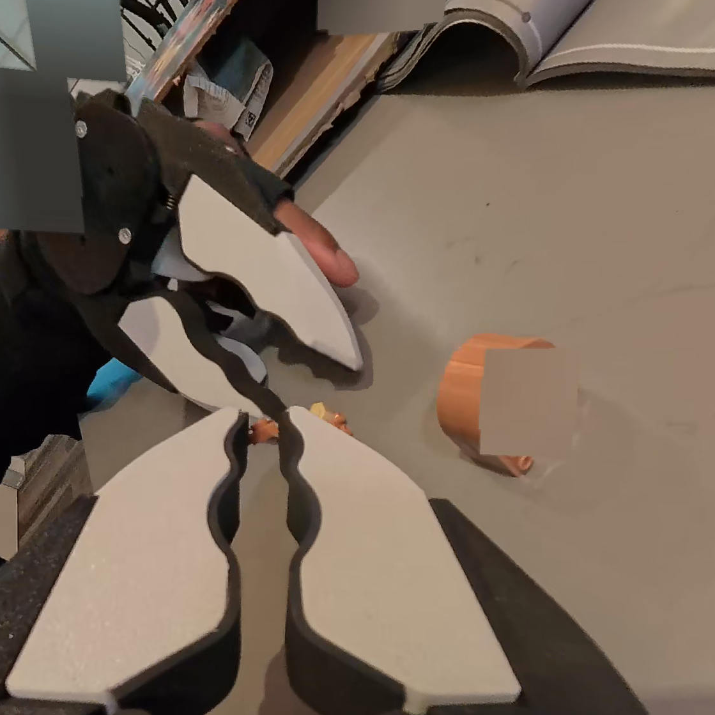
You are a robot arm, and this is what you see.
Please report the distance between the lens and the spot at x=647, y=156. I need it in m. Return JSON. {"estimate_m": 0.196}
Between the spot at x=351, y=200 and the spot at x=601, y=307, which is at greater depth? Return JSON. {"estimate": "spot at x=351, y=200"}
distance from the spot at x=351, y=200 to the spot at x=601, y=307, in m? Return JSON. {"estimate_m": 0.166}
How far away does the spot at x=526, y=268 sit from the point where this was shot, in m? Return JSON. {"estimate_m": 0.198}
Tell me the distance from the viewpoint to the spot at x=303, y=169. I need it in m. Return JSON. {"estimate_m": 0.368}
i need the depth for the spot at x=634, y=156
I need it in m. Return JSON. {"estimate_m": 0.199}
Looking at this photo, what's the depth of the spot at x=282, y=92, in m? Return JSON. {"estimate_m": 0.468}
